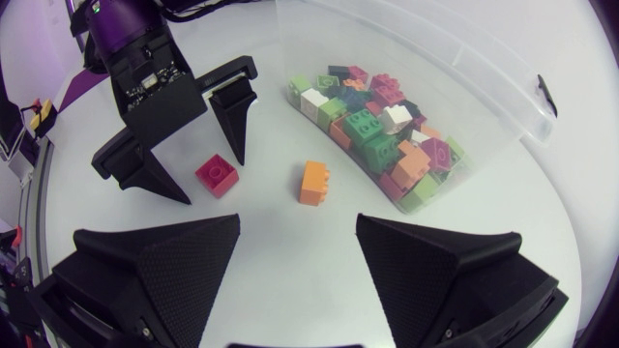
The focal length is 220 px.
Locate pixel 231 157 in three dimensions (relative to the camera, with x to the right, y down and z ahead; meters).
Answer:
(-0.080, -0.007, 0.246)

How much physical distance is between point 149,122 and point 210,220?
7.5cm

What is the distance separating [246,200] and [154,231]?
16.4 cm

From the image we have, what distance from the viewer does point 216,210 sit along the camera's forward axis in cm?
20.7

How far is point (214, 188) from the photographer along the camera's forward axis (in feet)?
0.668

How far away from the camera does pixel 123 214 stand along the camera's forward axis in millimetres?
191

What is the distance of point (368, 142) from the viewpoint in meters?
0.207

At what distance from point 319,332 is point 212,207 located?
0.158 m

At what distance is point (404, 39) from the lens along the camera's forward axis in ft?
0.336

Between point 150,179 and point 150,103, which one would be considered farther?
point 150,179

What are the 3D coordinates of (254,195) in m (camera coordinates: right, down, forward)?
(-0.047, 0.034, 0.220)

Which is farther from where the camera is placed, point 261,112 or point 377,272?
point 261,112

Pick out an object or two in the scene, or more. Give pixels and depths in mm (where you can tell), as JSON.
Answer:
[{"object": "orange brick", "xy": [311, 182], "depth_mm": 197}, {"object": "red brick", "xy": [218, 174], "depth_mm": 214}, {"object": "clear container", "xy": [484, 107]}]

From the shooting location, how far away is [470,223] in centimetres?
20.8

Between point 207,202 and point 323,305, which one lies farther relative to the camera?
point 207,202

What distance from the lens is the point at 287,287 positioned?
0.556 ft

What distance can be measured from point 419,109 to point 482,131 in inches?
1.91

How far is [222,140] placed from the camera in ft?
0.851
